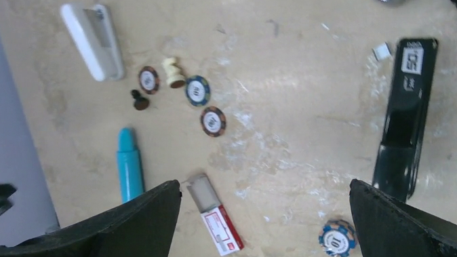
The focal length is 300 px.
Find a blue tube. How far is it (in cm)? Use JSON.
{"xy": [127, 153], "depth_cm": 45.2}
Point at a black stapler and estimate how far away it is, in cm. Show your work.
Position in the image: (417, 50)
Opposite edges: (386, 114), (425, 121)
Size in the image = √((425 − 386)² + (121 − 114)²) = 40 px
Physical size ≈ 3.1 cm
Distance = focal length × physical size ÷ size in the image = 300 × 3.1 ÷ 40 = 23.2 cm
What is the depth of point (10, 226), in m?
0.666
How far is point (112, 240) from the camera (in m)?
0.084
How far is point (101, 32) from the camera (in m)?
0.413
